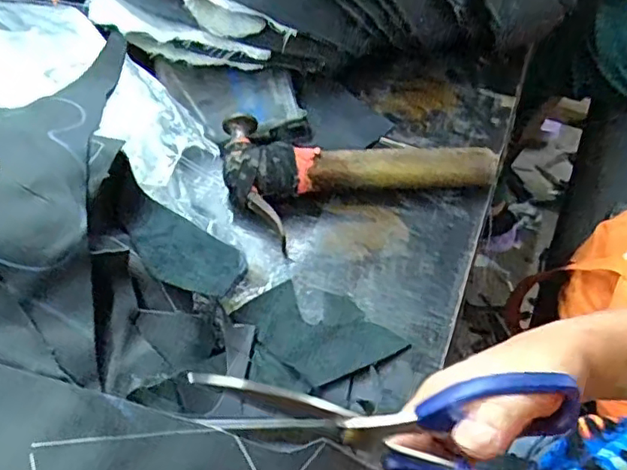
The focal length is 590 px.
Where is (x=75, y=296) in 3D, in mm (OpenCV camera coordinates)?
(-145, 37, 362)

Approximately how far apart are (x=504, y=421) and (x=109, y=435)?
6.75 inches

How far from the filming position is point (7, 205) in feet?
1.163

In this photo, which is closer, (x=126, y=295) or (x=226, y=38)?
(x=126, y=295)

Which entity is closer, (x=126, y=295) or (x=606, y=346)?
(x=606, y=346)

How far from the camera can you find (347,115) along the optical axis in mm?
545

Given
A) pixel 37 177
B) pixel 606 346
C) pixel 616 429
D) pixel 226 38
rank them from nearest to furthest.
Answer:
pixel 606 346 < pixel 37 177 < pixel 616 429 < pixel 226 38

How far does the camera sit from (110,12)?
54.4 centimetres

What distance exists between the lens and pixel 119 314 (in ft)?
1.244

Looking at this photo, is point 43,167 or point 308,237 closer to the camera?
point 43,167

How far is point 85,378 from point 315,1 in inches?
14.00

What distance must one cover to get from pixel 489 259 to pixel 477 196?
847mm

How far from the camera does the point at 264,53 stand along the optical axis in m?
0.534

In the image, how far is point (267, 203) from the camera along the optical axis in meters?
0.460

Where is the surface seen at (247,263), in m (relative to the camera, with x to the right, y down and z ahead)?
(-0.049, 0.021, 0.446)

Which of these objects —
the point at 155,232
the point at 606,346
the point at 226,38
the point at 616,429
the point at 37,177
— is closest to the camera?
the point at 606,346

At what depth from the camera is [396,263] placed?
46.1cm

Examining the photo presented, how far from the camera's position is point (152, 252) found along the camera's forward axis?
0.395 metres

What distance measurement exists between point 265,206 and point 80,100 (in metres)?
0.156

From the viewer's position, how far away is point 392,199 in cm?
48.7

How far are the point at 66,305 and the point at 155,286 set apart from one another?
0.055 metres

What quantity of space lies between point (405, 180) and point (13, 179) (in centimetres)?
28.5

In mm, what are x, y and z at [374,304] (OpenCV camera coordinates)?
(45, 51, 437)
